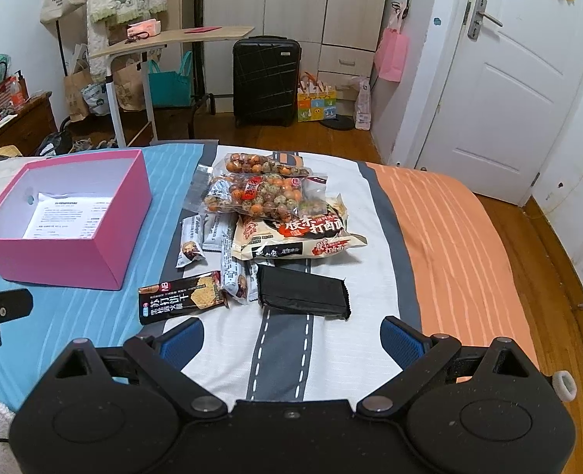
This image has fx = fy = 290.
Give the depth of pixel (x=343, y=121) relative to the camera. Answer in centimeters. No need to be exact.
179 cm from the camera.
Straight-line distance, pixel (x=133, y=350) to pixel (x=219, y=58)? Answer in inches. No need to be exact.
Roughly 73 in.
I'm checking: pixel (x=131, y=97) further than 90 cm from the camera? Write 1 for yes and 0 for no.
1
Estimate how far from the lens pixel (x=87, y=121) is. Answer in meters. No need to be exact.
Close to 1.52 m.
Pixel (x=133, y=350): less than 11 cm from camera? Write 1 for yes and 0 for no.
1
